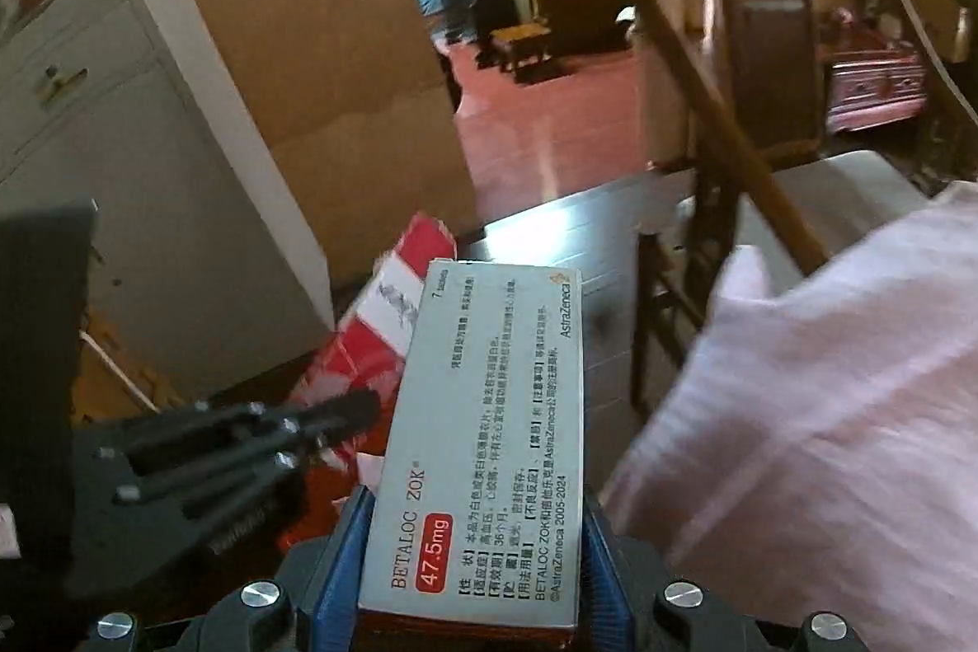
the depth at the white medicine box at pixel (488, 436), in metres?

~0.116m

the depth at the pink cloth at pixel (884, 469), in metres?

~0.123m

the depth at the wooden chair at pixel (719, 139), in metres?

~0.416m

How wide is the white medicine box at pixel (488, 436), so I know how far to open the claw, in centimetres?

~4.5cm

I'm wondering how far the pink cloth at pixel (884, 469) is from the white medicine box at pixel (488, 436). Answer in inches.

~5.2in

